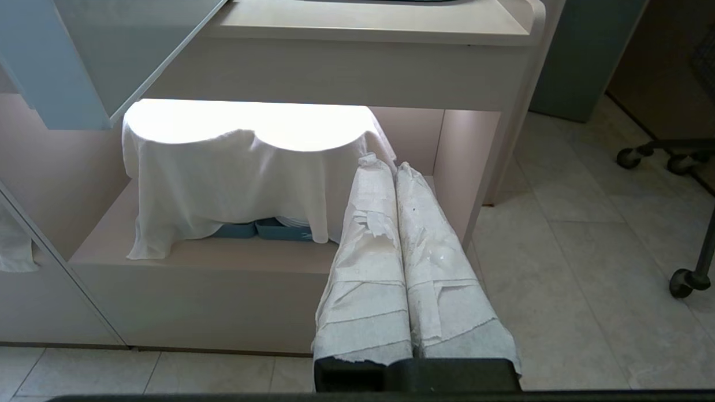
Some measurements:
Distance between the point at [660, 167] and the point at [12, 294] please
Options: 2.399 m | 1.506 m
2.399 m
How far is the point at [442, 96] from where the picture was taken?
Options: 0.262 m | 0.514 m
0.514 m
Give the depth of the point at [660, 167] relative to the camera.
Options: 1.155 m | 3.789 m | 1.716 m | 2.550 m
1.716 m
Depth to the point at [622, 82], please.
Options: 1.318 m | 2.155 m
2.155 m
Has the point at [673, 223] got more than 3 m of space between it and the camera?
Options: No | Yes
No
